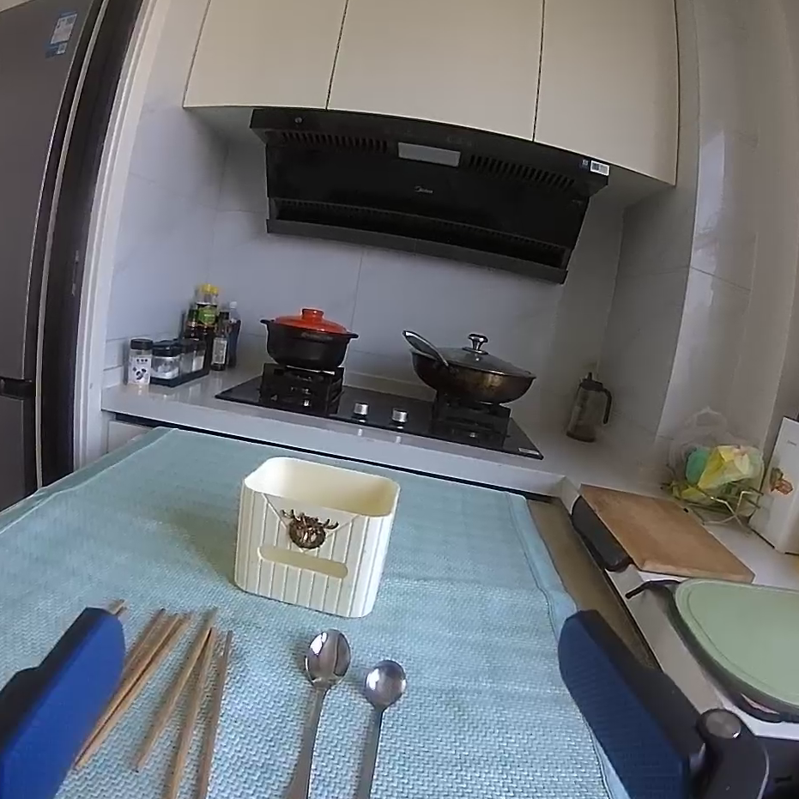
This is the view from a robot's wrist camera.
[request] Work out how far the black pot at (302, 347) is from the camera's viewpoint. Give it in centimeters. Return JSON.
[reply] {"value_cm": 127.5}
[request] How wide is the cream ribbed utensil box, so I know how far to open the claw in centimeters? Return JSON.
[reply] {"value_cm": 15.8}
[request] What's the distance from my viewpoint to the green board at (774, 641) in centimeters? Return JSON.
[reply] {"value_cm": 42.5}
[request] Estimate the distance between the camera and the wooden board at (664, 541). Give it in centimeters. Return JSON.
[reply] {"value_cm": 67.9}
[request] Give the 3D distance separating the cream ribbed utensil box at (311, 525) and the wooden board at (664, 541). Give it in centimeters. Return JSON.
[reply] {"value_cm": 54.1}
